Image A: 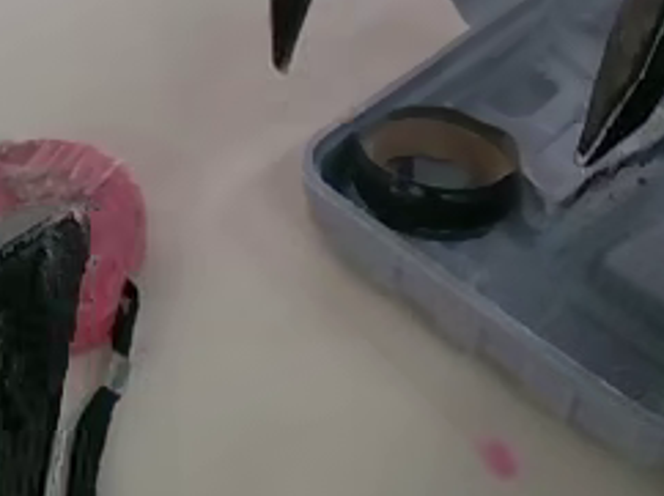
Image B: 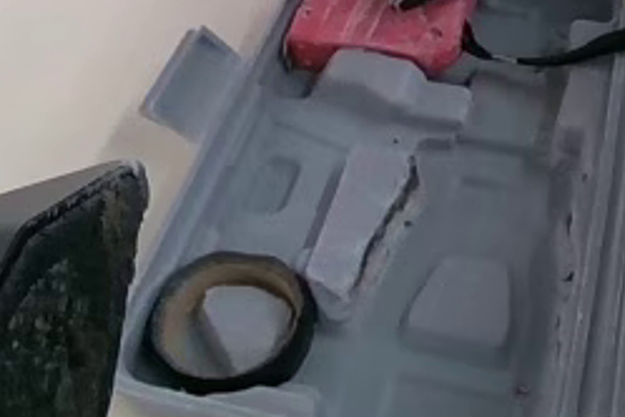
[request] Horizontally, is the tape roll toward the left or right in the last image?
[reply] left
